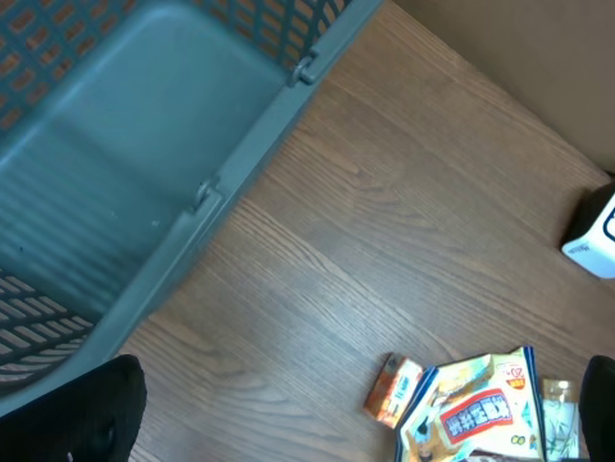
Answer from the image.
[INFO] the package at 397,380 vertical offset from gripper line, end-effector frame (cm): 29 down
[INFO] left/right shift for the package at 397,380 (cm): 5 to the right
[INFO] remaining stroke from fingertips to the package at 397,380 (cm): 28
